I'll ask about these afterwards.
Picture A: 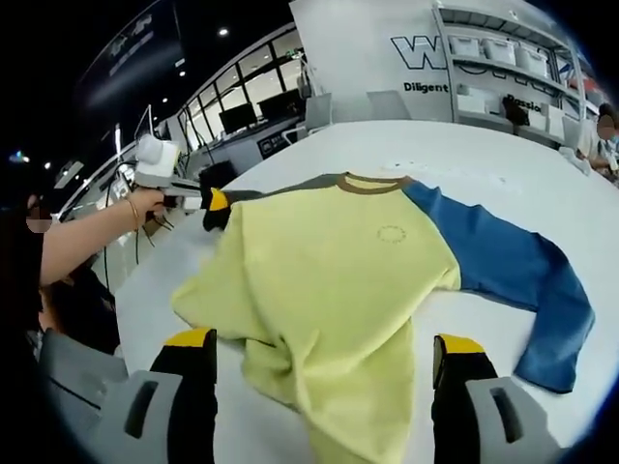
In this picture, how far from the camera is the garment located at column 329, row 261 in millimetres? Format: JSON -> {"value_mm": 221}
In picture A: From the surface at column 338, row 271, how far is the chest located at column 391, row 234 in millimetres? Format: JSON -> {"value_mm": 77}
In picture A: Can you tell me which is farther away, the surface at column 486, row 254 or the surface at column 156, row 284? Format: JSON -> {"value": "surface at column 156, row 284"}
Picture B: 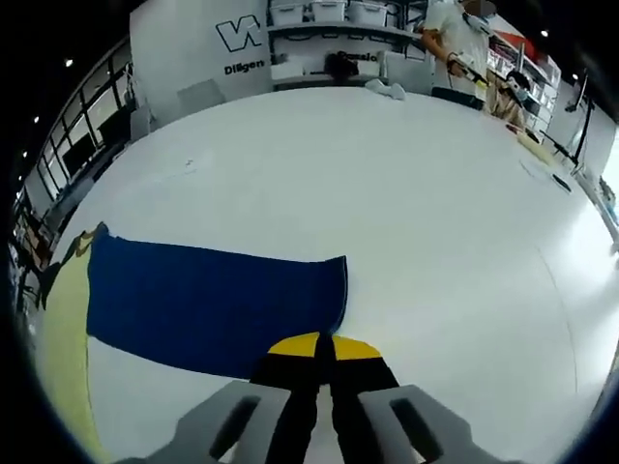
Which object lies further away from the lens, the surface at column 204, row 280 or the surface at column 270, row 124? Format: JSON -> {"value": "surface at column 270, row 124"}
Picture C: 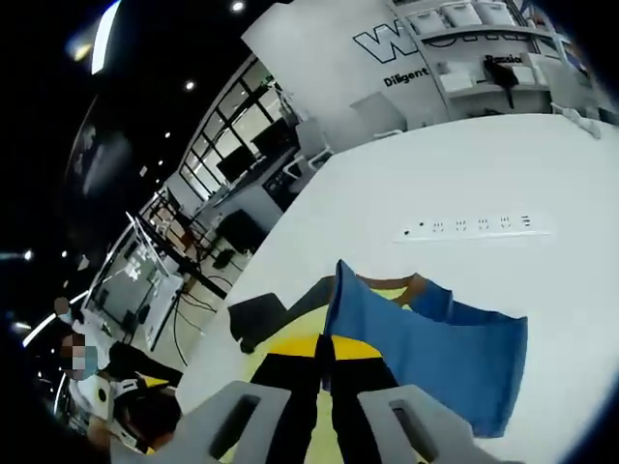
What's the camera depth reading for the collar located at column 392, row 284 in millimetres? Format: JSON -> {"value_mm": 290}
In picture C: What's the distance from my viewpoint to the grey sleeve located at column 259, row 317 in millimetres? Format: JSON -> {"value_mm": 378}
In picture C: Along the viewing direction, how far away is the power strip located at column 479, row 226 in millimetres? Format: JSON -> {"value_mm": 259}
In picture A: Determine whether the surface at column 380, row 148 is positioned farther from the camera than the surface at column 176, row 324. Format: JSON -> {"value": true}
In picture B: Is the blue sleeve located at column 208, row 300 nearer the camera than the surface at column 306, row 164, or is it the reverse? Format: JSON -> {"value": "blue sleeve located at column 208, row 300"}
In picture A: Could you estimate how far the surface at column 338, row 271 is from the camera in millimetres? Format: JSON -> {"value_mm": 208}
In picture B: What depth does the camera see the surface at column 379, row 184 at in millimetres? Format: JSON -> {"value_mm": 212}
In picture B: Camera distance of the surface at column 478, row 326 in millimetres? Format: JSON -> {"value_mm": 110}
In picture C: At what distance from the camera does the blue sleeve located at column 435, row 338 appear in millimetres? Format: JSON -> {"value_mm": 176}
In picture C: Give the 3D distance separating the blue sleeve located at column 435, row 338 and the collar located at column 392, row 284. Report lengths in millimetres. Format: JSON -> {"value_mm": 122}
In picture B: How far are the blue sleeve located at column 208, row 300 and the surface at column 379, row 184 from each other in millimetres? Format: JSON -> {"value_mm": 200}
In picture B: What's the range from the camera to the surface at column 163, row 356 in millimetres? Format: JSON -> {"value_mm": 99}
